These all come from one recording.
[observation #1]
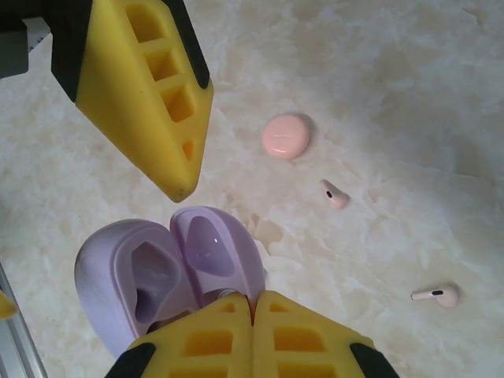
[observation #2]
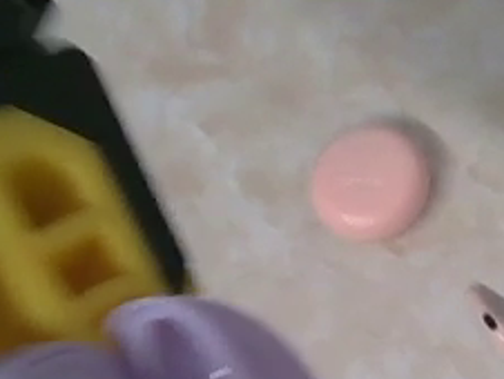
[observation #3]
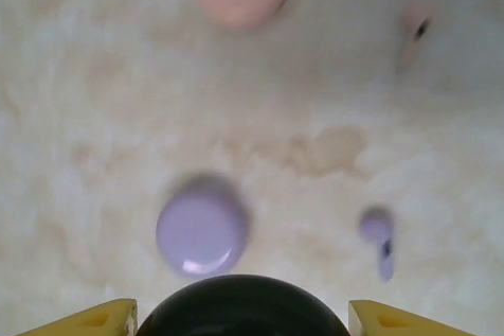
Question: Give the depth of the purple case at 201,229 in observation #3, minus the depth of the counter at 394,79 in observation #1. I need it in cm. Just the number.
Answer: -10.3

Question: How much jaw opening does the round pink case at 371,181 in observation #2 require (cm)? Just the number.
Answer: 4.8

